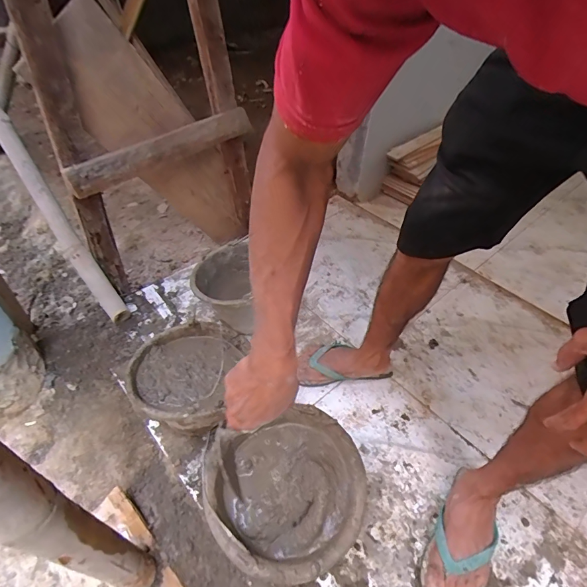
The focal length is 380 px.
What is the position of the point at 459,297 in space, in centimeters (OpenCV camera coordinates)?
(48.4, 1.3, 110.7)

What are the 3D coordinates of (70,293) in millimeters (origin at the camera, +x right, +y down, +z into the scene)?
(-706, 1, 1202)

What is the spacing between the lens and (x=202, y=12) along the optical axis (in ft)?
3.087

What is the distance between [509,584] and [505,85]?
29.99 inches

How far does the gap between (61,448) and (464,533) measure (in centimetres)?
81.2

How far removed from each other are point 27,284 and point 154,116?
692mm

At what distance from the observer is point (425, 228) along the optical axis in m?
0.559

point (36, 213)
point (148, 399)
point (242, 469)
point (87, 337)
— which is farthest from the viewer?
point (36, 213)

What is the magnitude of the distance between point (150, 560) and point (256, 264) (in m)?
0.558

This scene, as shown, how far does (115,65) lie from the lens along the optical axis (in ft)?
2.655

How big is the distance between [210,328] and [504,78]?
651 millimetres

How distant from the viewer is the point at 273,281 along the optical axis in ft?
1.304

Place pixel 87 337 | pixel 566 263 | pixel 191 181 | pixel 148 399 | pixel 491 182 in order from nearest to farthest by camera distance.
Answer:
pixel 491 182
pixel 148 399
pixel 87 337
pixel 191 181
pixel 566 263

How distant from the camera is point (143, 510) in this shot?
715 mm

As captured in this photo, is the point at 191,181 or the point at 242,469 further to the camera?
the point at 191,181

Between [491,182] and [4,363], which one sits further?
[4,363]

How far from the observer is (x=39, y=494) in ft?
1.136

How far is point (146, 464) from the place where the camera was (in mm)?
761

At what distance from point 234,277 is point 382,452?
1.837ft

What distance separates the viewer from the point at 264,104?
2.411 meters

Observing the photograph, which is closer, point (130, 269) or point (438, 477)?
point (438, 477)

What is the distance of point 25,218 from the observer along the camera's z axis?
1.426 meters

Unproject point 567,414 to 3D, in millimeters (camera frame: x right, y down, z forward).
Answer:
(291, 128, 402)
